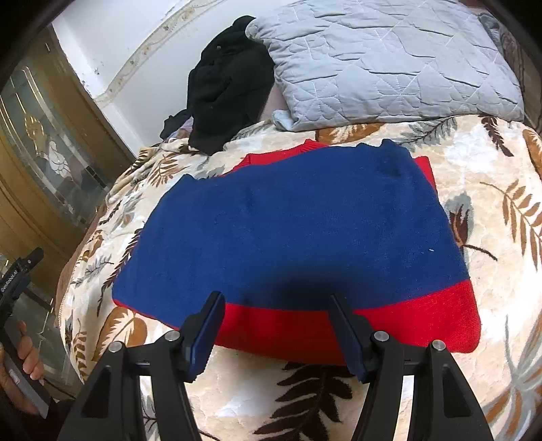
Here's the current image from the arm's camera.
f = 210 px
Find the distance between the spot at 383,141 and the camera.
a. 48.6 cm
b. 16.1 cm
c. 33.6 cm
d. 23.2 cm
d.
is the spot at 360,213 more distant from the lens than the spot at 127,327
a. No
b. Yes
a.
Work out whether the spot at 407,305 or the spot at 252,194 is the more distant one.
a. the spot at 407,305
b. the spot at 252,194
b.
Compute the depth of the spot at 315,63 in camera coordinates.
a. 15.3 cm
b. 9.2 cm
c. 25.4 cm
c.
The spot at 370,95 — depth?
a. 24.1 cm
b. 13.2 cm
a.
Can you estimate how far the spot at 252,194 is from the spot at 127,327?
a. 15.1 cm
b. 43.4 cm
c. 25.6 cm
c.
